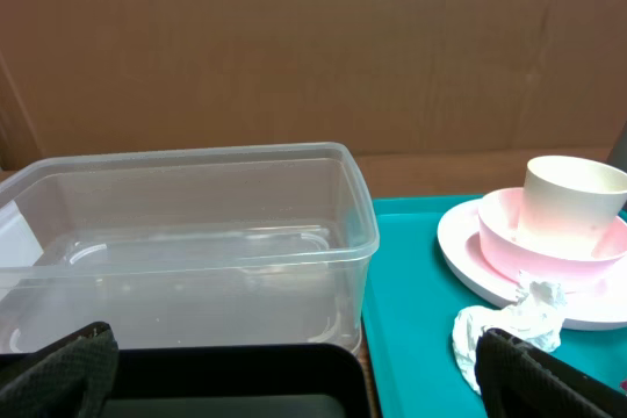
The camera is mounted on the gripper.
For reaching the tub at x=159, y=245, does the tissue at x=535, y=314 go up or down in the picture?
up

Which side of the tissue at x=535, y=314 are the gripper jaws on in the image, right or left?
left

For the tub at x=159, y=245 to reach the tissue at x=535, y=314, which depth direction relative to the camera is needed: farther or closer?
closer

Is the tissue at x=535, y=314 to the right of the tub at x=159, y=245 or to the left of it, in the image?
right

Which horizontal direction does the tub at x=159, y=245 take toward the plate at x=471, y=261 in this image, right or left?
right

